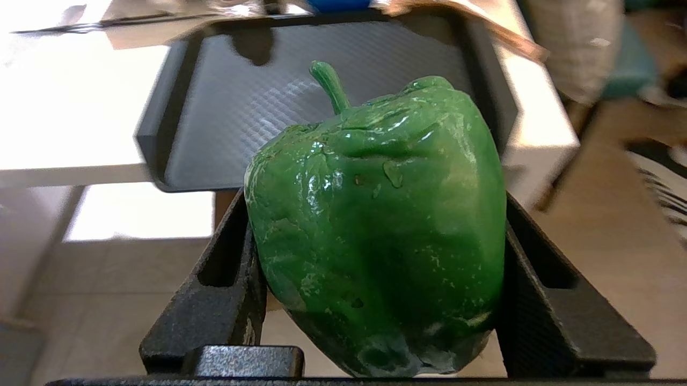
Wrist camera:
Along the optical axis, what's the offset from the point at [514, 80] to the point at [640, 237] in meters? Leave out the unit.
0.78
What distance is the point at [656, 199] from the camera at in meters? Leave out the unit.
1.29
The point at [189, 212] is how far from the camera in meters? Leave out the unit.
1.36
What's the distance to the point at [481, 83] from the camera position in meters? Leave out the unit.
0.41
Looking at this photo, what's the depth of the point at [45, 141] in meters? Leave out the unit.
0.42
i need the depth for the point at [643, 112]
Answer in meters. Leave out the unit.
1.50
